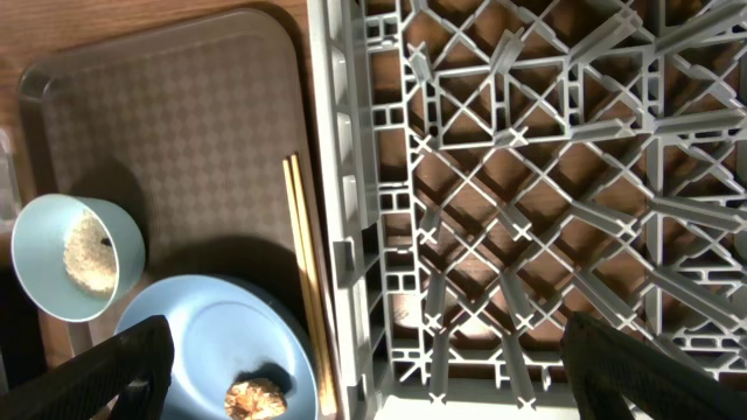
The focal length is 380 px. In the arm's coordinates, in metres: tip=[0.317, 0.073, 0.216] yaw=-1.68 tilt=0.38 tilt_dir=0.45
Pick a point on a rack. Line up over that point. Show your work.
Rack: at (525, 175)
Where the gripper would land: (421, 236)
Error right in the picture ~ 0.073 m
Error up in the picture ~ 0.039 m
Picture right, in the arm's axes = (cos(yaw), sin(yaw)) = (cos(-1.68), sin(-1.68)) = (-0.109, -0.994)
Picture up, in the arm's axes = (-sin(yaw), cos(yaw)) = (0.994, -0.109)
Move = error right * picture right + error up * picture up = 0.073 * (-0.109, -0.994) + 0.039 * (0.994, -0.109) = (0.031, -0.077) m
Goal = tip + move = (0.317, 0.073) + (0.031, -0.077) = (0.348, -0.004) m
Distance to move = sqrt(0.031**2 + (-0.077)**2) = 0.083 m
Already lined up (within 0.02 m)? 0.083 >= 0.02, so no
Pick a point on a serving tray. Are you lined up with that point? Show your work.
Serving tray: at (176, 117)
Where the gripper would land: (421, 236)
Error right in the picture ~ -0.233 m
Error up in the picture ~ 0.090 m
Picture right, in the arm's axes = (cos(yaw), sin(yaw)) = (cos(-1.68), sin(-1.68)) = (-0.109, -0.994)
Picture up, in the arm's axes = (-sin(yaw), cos(yaw)) = (0.994, -0.109)
Move = error right * picture right + error up * picture up = -0.233 * (-0.109, -0.994) + 0.090 * (0.994, -0.109) = (0.115, 0.222) m
Goal = tip + move = (0.317, 0.073) + (0.115, 0.222) = (0.432, 0.295) m
Distance to move = sqrt(0.115**2 + 0.222**2) = 0.250 m
Lined up (within 0.02 m)? 0.250 >= 0.02, so no
